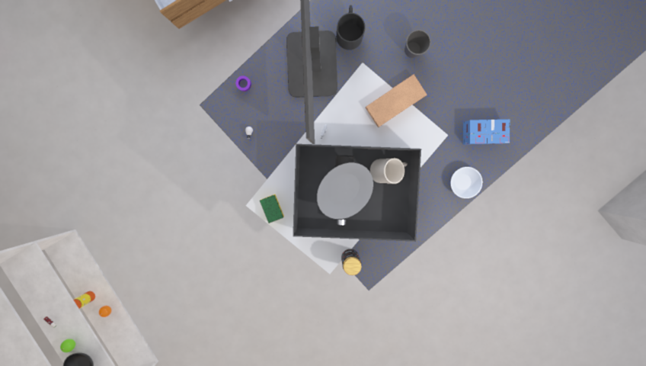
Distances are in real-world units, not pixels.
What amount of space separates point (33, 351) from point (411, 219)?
5.326 feet

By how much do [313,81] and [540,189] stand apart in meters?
1.48

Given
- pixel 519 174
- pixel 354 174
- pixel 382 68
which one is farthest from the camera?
pixel 519 174

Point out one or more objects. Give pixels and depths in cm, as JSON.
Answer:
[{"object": "box", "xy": [395, 101], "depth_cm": 119.8}, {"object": "plate", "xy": [345, 191], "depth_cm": 113.6}, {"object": "sponge", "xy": [271, 208], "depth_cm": 123.1}, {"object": "mug", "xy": [391, 170], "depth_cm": 122.8}]

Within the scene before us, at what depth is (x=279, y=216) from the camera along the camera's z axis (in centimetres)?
123.3

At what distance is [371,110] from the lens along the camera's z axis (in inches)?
47.29

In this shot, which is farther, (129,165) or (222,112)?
(129,165)

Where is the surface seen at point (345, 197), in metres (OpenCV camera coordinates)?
(0.073, 0.046, 1.146)

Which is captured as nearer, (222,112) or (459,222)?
(222,112)

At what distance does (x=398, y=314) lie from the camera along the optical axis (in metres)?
2.00

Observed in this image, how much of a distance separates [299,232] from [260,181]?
2.739 ft

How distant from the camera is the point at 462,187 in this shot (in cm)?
124.3

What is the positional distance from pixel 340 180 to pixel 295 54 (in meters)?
0.47

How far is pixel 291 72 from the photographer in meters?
1.21

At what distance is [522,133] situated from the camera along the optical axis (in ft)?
4.04

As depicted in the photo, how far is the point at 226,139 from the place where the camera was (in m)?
1.94

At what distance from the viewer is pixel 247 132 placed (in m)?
1.22

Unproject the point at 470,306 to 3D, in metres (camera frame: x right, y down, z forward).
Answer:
(0.834, 0.696, 1.991)
